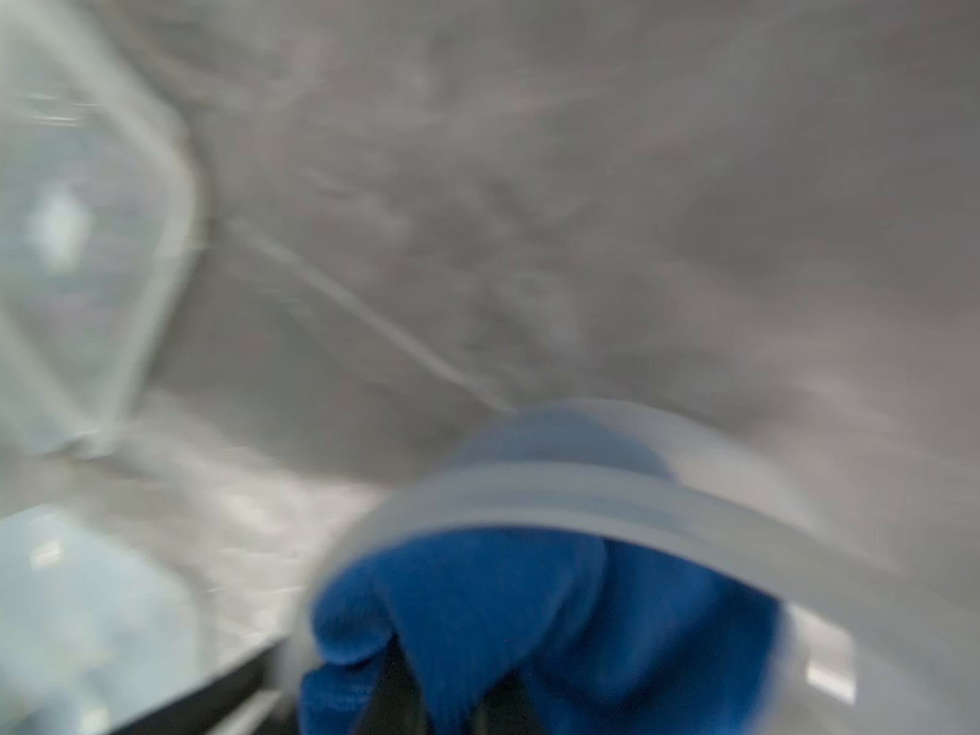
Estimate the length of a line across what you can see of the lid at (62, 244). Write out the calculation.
Physical size ~ 25.1 cm
Edge pixels: (32, 450), (95, 33)
Apparent size = sqrt((95 - 32)**2 + (450 - 33)**2) = 422 px
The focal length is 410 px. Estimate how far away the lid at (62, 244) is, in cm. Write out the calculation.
Distance from the camera = focal length * physical size / apparent size = 410 * 25.1 / 422 = 24.4 cm
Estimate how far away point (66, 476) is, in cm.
27.6
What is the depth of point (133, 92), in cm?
19.1
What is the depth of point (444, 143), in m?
0.143
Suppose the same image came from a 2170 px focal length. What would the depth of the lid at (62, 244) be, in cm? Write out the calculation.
Distance from the camera = focal length * physical size / apparent size = 2170 * 25.1 / 422 = 129.1 cm
